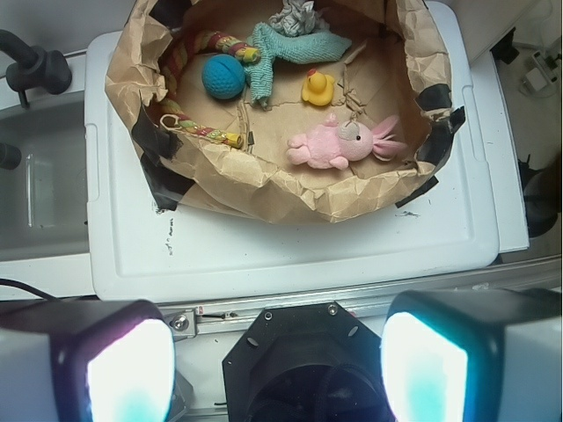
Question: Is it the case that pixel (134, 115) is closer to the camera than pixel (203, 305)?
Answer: Yes.

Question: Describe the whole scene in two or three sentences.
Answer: An open brown paper container with dark tape on its sides holds several toys, including a rubber duck, a plush animal, a ball and a rope-like toy. It rests on a white surface, with a grey basin and a dark faucet to the left. Parts of the gripper, with bright glowing areas, show along the bottom edge.

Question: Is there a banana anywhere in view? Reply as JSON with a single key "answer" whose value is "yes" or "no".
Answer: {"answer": "no"}

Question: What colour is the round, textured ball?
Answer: Blue

